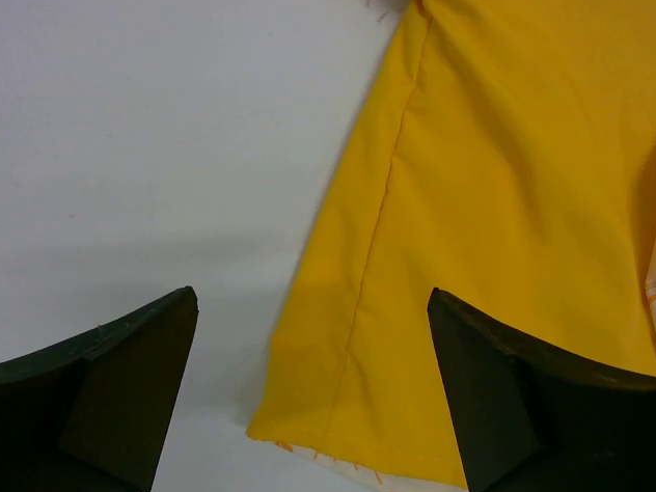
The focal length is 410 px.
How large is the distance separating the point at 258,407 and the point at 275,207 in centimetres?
13.1

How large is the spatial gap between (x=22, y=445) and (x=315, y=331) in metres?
0.204

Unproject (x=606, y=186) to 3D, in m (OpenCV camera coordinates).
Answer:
(0.178, -0.038, 0.256)

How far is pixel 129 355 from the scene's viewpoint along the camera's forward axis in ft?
0.330

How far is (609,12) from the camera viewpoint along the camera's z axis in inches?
10.23

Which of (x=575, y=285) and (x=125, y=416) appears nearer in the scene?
(x=125, y=416)

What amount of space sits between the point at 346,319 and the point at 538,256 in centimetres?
13.0

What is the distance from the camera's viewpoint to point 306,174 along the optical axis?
0.896 ft

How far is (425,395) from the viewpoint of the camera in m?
0.263

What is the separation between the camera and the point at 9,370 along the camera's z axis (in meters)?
0.079

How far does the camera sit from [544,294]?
26.0 cm

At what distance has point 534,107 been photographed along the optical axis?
0.821 feet

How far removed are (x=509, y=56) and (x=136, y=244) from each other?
271 millimetres

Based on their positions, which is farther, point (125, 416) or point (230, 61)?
point (230, 61)

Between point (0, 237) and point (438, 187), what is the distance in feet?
0.997

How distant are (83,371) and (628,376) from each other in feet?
0.331

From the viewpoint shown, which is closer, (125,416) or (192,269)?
(125,416)

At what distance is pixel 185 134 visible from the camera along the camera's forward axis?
27.7 cm

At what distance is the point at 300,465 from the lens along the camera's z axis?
0.275m

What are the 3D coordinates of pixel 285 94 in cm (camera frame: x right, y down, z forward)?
(-2.8, -10.2, 27.4)

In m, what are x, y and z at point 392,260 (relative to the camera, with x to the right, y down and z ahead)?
(0.042, 0.009, 0.263)
